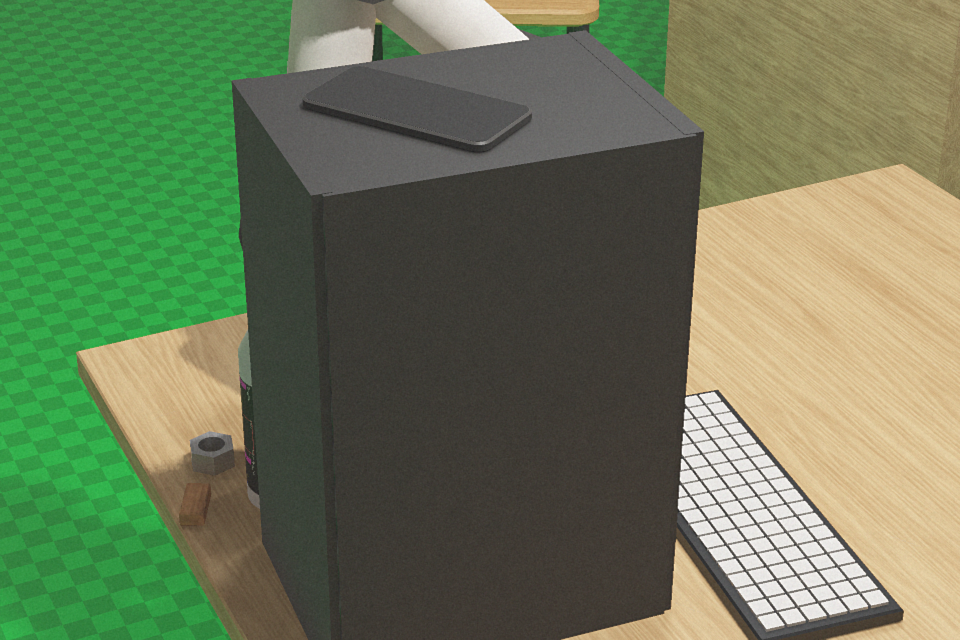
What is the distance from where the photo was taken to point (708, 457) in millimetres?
1735

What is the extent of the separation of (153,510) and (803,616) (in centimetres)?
138.7

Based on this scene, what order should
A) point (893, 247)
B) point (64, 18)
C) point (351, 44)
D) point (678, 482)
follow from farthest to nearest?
point (64, 18), point (893, 247), point (351, 44), point (678, 482)

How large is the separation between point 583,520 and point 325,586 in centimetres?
20.9

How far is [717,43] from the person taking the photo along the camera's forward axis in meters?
3.15

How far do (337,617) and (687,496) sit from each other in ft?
1.26

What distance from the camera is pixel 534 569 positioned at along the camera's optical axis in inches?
58.65

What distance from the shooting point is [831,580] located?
5.177 ft

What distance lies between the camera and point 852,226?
2.17m

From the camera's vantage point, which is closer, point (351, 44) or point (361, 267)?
point (361, 267)

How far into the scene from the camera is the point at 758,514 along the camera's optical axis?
165.8 centimetres

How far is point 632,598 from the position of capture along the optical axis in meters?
1.54

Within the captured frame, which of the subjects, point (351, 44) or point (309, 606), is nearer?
point (309, 606)

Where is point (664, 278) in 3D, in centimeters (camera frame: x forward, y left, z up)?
(139.9, -13.6, 3.1)

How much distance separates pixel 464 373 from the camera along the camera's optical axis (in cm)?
137.4

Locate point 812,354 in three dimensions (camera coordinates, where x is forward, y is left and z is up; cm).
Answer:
(192.6, -33.8, -3.5)

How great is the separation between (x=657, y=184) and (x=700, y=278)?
0.72 m
